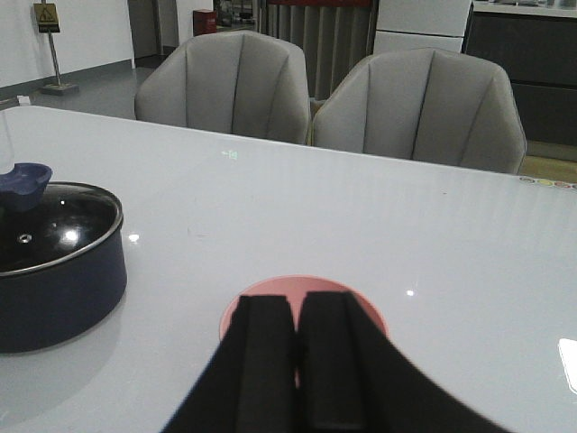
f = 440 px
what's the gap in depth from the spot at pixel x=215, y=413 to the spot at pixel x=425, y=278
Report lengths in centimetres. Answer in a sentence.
The additional distance from the camera to the spot at pixel x=425, y=278, beyond the spot at pixel x=215, y=413, is 45.3 centimeters.
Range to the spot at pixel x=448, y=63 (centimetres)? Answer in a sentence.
Looking through the camera, the spot at pixel x=448, y=63 is about 109.0 centimeters away.
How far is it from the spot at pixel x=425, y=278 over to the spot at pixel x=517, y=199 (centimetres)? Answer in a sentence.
The direct distance between the spot at pixel x=425, y=278 and the spot at pixel x=517, y=199 works out to 30.4 centimeters.
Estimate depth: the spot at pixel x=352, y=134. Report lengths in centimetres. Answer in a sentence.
From the viewpoint of this photo, the spot at pixel x=352, y=134 is 112.6 centimeters away.
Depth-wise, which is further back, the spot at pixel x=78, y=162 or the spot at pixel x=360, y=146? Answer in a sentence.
Between the spot at pixel x=78, y=162 and the spot at pixel x=360, y=146, the object deeper in the scene is the spot at pixel x=360, y=146.
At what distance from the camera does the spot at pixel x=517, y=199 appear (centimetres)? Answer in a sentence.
The estimated depth of the spot at pixel x=517, y=199 from the camera is 72.6 centimeters.
